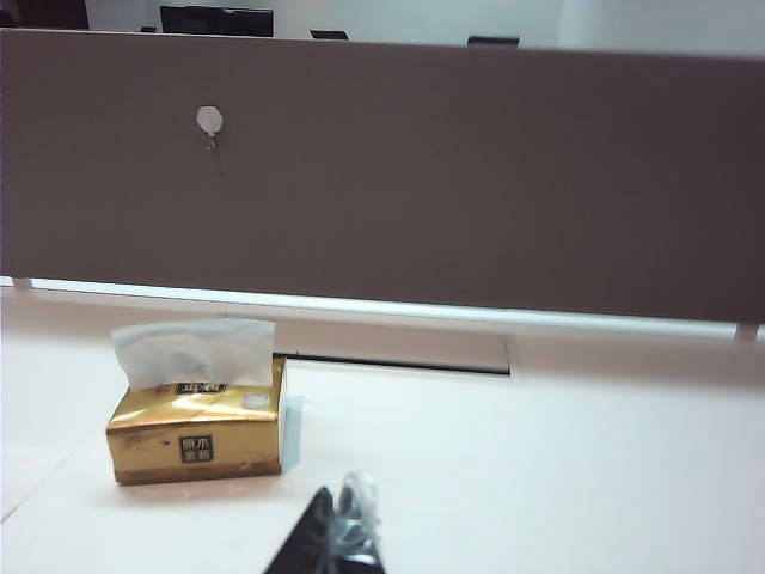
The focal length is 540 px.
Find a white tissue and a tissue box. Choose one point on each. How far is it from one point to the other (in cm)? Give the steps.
White tissue: pixel (227, 352), depth ≈ 47.9 cm
Tissue box: pixel (184, 431), depth ≈ 43.8 cm
Gap across the image ≈ 6.2 cm
Depth gap = 47.9 - 43.8 = 4.1 cm
Straight-line distance = sqrt(gap across the image^2 + depth gap^2) = sqrt(6.2^2 + 4.1^2) = 7.4 cm
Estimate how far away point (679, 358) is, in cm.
66.9
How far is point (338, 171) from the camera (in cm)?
66.0
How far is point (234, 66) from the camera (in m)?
0.623
